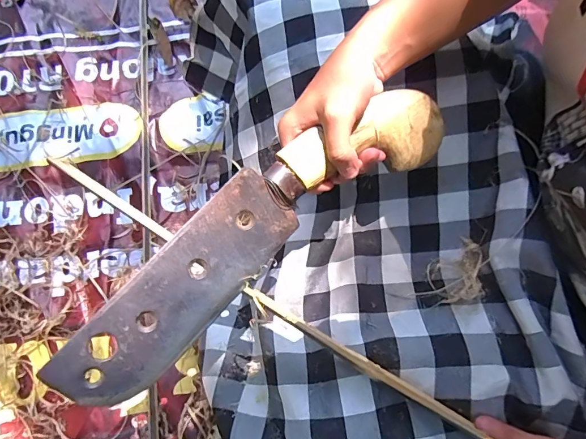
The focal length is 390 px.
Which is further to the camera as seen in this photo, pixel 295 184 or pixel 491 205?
pixel 491 205

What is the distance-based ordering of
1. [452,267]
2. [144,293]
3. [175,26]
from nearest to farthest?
1. [144,293]
2. [452,267]
3. [175,26]

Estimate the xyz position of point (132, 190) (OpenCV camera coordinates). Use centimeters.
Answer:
(-24.3, -4.4, 57.9)

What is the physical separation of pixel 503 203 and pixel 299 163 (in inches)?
8.37

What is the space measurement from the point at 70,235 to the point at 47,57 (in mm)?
317

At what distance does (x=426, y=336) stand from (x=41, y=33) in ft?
2.47

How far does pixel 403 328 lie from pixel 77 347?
0.902ft

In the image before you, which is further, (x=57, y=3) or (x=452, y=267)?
(x=57, y=3)

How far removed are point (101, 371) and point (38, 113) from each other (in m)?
0.51

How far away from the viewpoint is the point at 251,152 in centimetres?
45.0

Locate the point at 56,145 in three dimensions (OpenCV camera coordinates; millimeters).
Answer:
(-370, -117, 592)

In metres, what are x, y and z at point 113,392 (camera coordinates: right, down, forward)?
(-0.131, 0.126, 0.278)

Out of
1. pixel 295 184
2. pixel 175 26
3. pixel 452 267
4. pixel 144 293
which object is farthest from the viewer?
pixel 175 26

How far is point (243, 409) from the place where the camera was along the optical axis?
1.266ft

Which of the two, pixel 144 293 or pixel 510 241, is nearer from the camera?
pixel 144 293

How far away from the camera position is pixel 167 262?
29.0cm

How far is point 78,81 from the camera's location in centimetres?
63.0

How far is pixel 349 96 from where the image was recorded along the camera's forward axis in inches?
12.04

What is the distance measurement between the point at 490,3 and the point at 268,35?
0.671ft

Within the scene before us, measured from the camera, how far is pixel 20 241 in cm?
54.4

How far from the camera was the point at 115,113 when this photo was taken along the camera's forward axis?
597mm

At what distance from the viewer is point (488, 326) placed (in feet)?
1.24

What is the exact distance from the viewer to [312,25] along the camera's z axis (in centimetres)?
40.7
